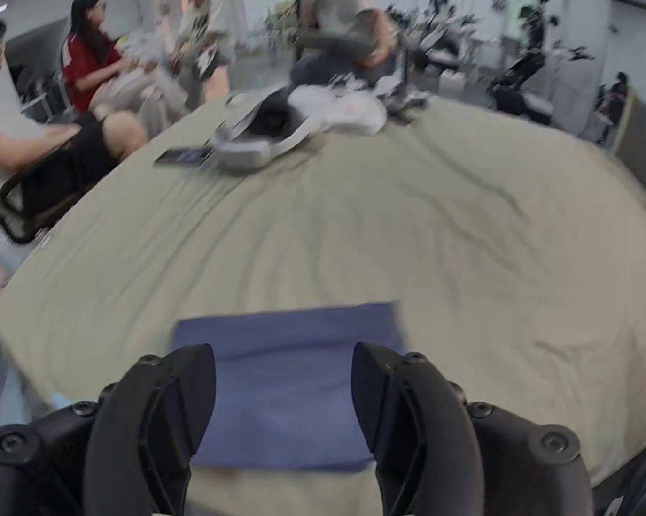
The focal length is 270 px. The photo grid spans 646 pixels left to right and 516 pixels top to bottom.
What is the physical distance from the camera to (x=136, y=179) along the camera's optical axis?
50.3 centimetres

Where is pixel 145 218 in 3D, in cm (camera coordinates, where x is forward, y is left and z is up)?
(41.6, 32.8, 6.8)

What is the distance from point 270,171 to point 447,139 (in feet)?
1.569

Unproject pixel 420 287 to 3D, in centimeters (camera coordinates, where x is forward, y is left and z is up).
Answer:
(33.7, -12.7, -4.0)

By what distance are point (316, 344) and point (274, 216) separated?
22.5cm

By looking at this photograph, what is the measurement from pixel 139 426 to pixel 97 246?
0.484m

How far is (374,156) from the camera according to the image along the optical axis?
21.28 inches

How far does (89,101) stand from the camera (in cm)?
83.9

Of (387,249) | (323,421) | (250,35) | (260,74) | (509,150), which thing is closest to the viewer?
(323,421)

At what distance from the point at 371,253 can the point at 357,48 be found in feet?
3.246

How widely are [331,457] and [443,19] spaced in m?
4.487

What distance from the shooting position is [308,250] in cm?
37.6

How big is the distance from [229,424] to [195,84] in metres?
2.080

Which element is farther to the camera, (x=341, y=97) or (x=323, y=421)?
(x=341, y=97)

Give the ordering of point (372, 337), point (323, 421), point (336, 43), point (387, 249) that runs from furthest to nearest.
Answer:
1. point (336, 43)
2. point (387, 249)
3. point (372, 337)
4. point (323, 421)

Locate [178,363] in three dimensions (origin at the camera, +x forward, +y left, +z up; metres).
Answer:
(0.085, 0.052, -0.041)

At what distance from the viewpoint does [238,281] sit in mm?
339

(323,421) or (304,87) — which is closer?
(323,421)

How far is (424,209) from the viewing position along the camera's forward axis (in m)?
0.433

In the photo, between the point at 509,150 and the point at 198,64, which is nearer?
the point at 509,150

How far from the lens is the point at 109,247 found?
36.6 cm

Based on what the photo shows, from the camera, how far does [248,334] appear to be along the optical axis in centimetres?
27.0

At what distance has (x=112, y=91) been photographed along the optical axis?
0.914 m
